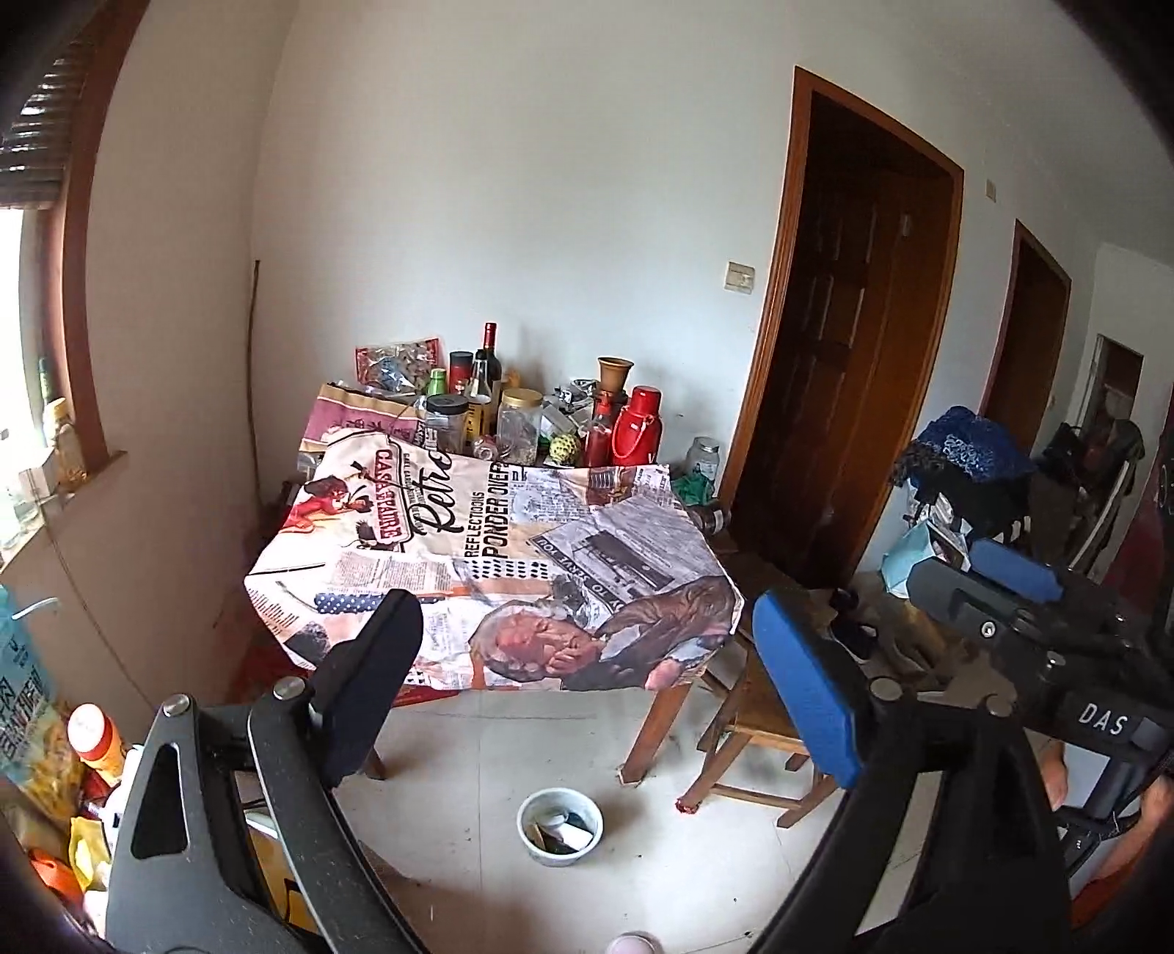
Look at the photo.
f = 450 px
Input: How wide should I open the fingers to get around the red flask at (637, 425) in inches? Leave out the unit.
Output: 4.0
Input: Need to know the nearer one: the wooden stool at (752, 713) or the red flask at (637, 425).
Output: wooden stool
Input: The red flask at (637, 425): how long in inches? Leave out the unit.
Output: 6.7
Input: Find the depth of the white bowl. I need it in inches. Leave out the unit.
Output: 31.6
